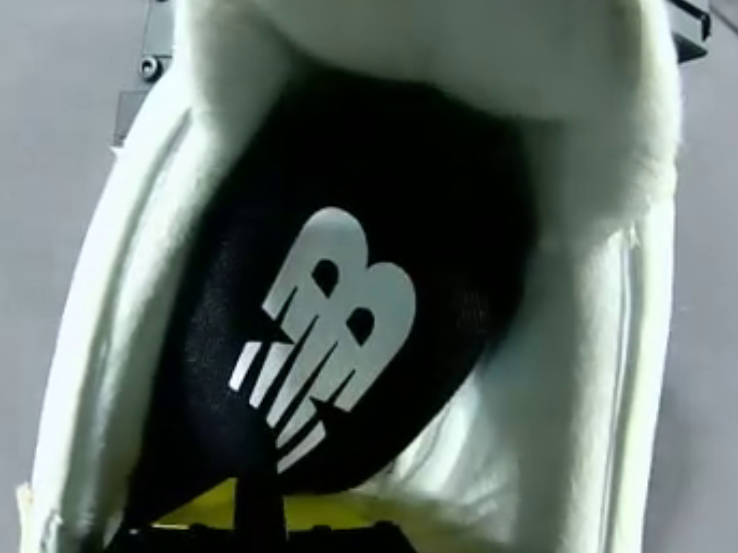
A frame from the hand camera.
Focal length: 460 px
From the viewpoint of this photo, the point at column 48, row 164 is 5 in away.
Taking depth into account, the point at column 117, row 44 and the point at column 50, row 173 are 2 in apart.
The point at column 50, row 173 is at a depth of 5 in.
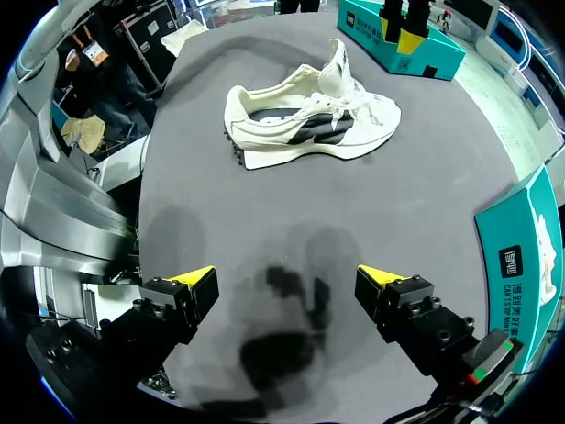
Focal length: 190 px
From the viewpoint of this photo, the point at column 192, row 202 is 12 in away.
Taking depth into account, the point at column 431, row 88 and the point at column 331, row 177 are 17 in apart.
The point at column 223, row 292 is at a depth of 10 in.
